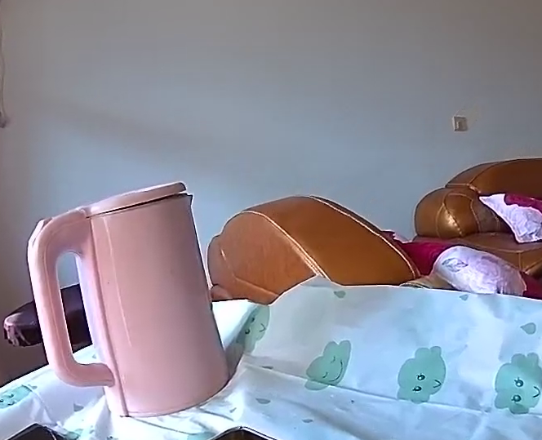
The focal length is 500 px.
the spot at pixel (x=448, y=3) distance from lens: 2.86 m
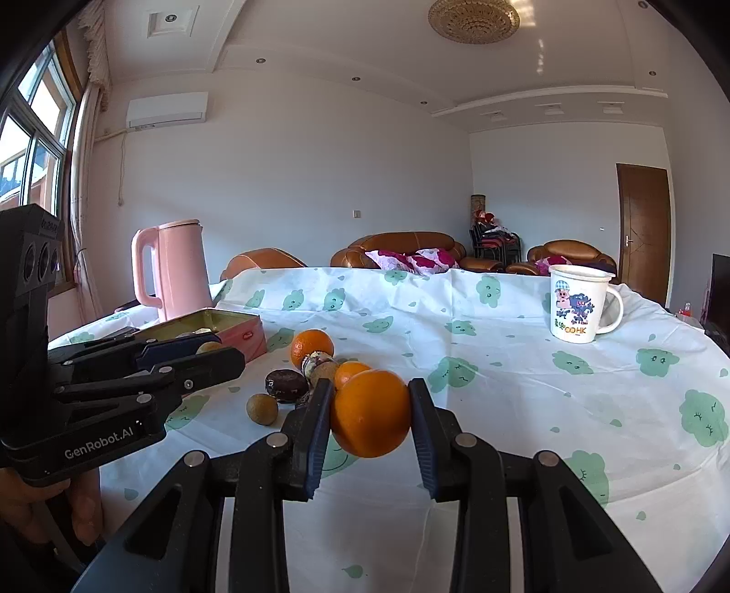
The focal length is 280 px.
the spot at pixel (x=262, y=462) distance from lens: 0.07 m
